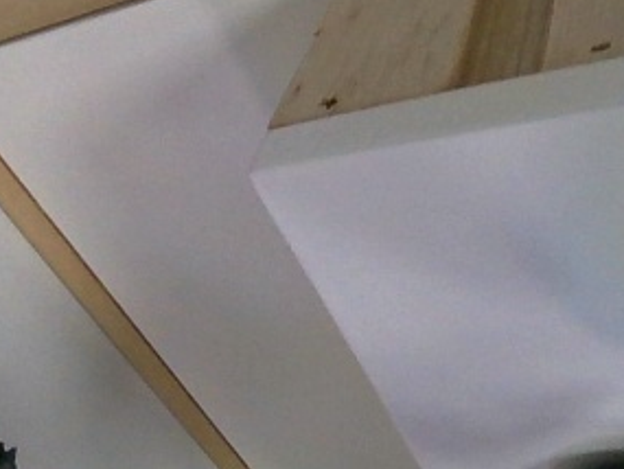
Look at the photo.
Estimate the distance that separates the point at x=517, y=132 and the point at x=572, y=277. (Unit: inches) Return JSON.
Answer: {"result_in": 0.8}
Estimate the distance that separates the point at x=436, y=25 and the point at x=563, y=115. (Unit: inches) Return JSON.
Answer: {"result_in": 1.2}
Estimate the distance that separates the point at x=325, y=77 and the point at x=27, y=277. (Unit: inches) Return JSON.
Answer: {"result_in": 5.4}
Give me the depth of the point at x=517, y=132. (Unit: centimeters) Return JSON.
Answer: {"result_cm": 9.4}
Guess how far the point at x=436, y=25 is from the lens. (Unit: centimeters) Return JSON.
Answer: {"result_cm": 11.6}
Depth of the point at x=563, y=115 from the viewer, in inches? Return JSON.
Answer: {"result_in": 3.6}
